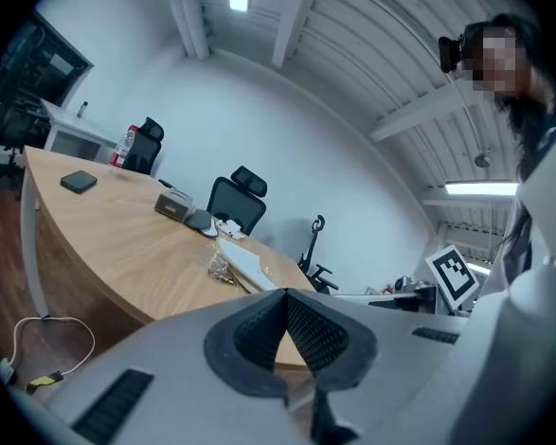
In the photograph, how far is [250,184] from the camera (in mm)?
1282

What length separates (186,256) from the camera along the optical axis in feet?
1.112

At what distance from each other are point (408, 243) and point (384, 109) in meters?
2.557

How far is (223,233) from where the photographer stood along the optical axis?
0.696 m

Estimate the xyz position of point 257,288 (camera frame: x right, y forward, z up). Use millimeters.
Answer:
(-55, 354, -172)

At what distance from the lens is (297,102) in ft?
5.262

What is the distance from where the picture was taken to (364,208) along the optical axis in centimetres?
198.6

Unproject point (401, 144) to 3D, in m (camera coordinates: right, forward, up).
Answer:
(2.017, 1.717, 1.286)

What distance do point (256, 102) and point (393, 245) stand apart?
3.247 m

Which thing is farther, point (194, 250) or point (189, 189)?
point (189, 189)

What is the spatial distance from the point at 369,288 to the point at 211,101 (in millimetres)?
3911

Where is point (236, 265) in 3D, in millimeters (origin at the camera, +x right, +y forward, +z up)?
(-111, 364, -114)

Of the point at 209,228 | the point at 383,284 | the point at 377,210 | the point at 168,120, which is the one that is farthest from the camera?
the point at 383,284

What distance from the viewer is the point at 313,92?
152.1cm

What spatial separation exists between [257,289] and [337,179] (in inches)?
74.79

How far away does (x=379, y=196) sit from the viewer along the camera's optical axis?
6.575 ft

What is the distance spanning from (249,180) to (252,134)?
0.772 m

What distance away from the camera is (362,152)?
1853mm

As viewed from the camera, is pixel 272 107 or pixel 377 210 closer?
pixel 272 107

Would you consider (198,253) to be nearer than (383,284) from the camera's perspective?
Yes

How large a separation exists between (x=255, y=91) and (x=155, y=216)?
6.727 feet

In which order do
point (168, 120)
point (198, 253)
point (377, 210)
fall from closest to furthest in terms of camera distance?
point (198, 253) → point (168, 120) → point (377, 210)

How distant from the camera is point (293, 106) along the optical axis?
1.603m
